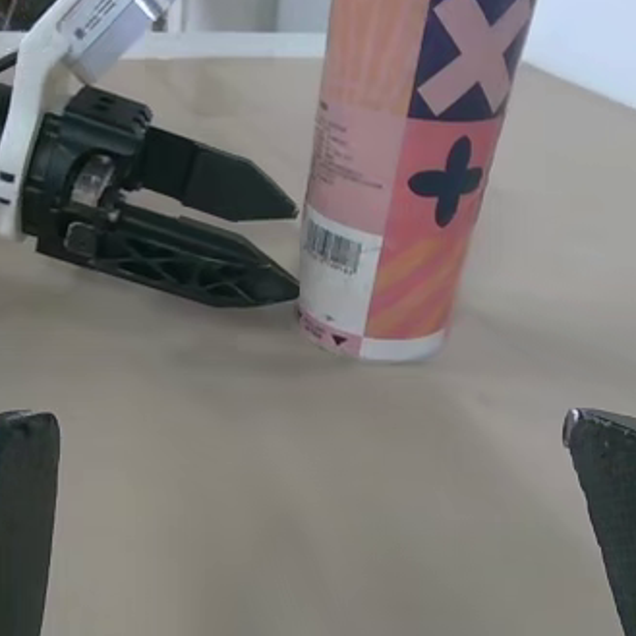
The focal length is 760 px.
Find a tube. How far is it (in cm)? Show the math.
Location: (422, 138)
Endpoints: (315, 128), (495, 152)
Span in pixels = sqrt((495 - 315)**2 + (152 - 128)**2) = 182 px
True span ~ 6.2 cm
Depth = focal length * true span / span in pixels = 760 * 6.2 / 182 = 25.9 cm
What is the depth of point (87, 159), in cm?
28.1
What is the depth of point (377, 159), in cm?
25.2
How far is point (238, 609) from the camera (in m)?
0.201
